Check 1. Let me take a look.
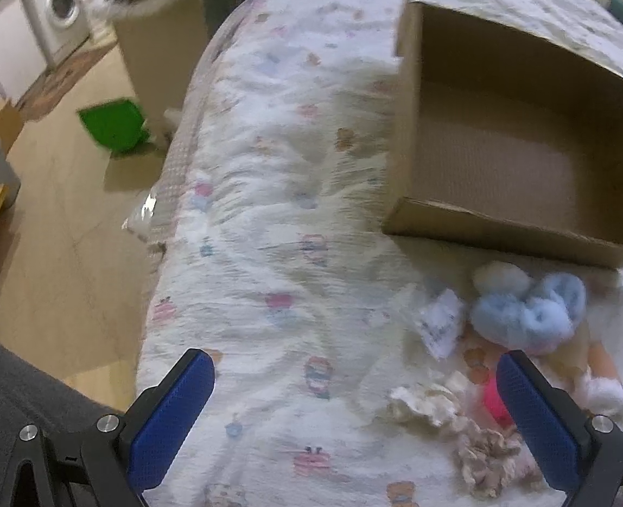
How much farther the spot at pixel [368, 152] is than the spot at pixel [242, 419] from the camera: twelve centimetres.
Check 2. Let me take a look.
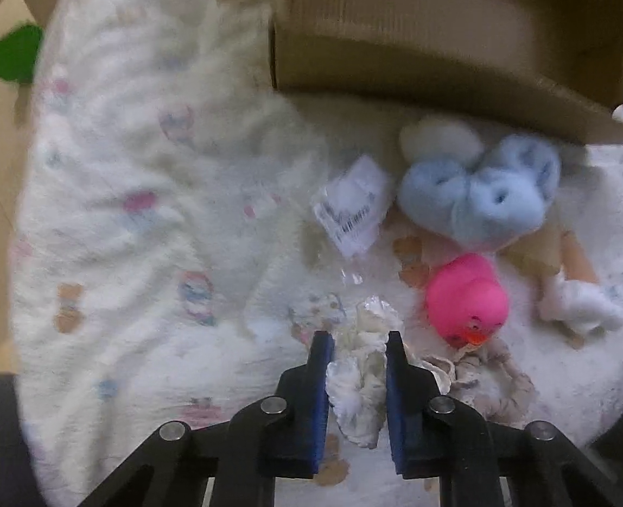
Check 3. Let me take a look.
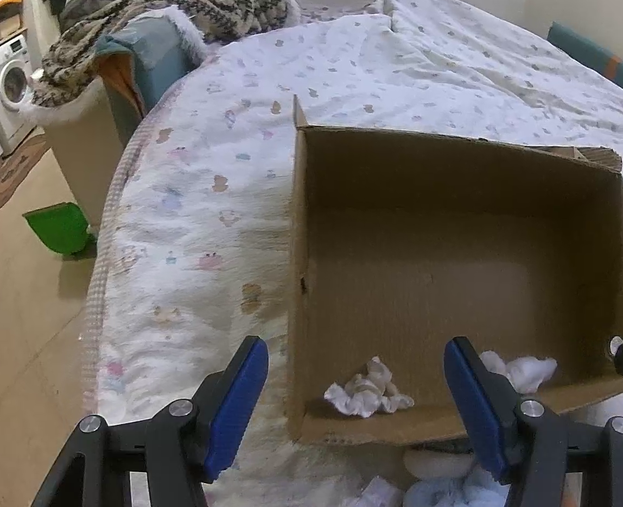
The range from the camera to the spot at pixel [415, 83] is sixty-four centimetres.
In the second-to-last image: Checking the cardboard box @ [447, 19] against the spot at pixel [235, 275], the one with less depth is the spot at pixel [235, 275].
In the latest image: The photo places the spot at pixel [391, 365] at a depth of twenty-five centimetres.
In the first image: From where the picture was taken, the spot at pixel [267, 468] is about eighteen centimetres away.
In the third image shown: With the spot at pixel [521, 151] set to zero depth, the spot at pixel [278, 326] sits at eight centimetres.
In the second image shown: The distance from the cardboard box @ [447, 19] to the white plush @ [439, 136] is thirteen centimetres.
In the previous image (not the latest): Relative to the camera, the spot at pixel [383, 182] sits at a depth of eighteen centimetres.
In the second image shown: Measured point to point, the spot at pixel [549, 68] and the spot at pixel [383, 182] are twenty-one centimetres apart.
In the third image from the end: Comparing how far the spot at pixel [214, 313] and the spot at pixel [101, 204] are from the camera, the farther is the spot at pixel [101, 204].
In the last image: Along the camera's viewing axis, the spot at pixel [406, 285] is twenty-seven centimetres out.
